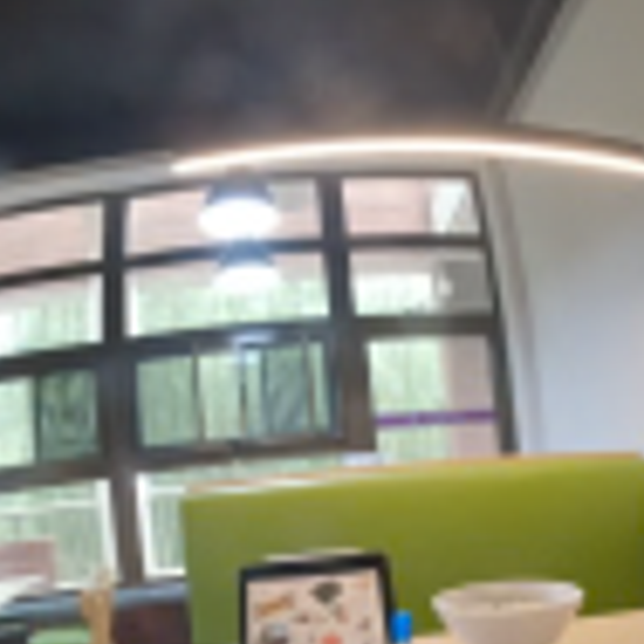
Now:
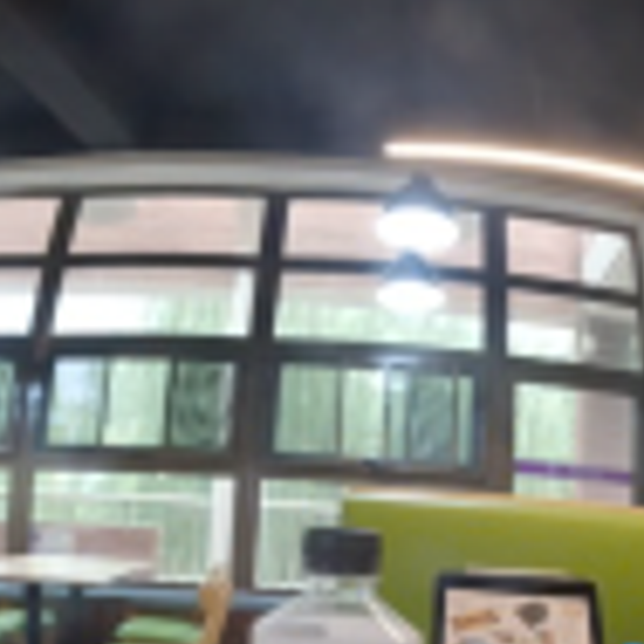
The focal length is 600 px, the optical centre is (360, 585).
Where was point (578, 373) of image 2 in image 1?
[430, 322]
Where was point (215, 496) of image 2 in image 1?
[99, 496]
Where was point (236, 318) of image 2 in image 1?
[91, 323]
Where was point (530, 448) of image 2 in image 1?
[393, 402]
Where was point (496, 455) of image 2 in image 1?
[354, 416]
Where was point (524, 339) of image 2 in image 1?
[372, 296]
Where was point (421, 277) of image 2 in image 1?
[254, 259]
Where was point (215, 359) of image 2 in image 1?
[75, 368]
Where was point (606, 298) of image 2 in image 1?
[453, 243]
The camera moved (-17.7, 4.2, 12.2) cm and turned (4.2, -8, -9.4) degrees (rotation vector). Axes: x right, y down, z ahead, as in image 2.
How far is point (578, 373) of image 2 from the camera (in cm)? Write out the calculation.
Match in image 1: (430, 322)
Lens distortion: too large to triangulate
Depth by eye ≈ 319.5 cm
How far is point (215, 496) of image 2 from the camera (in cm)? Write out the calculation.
Match in image 1: (99, 496)
Lens distortion: too large to triangulate
Depth by eye ≈ 321.9 cm
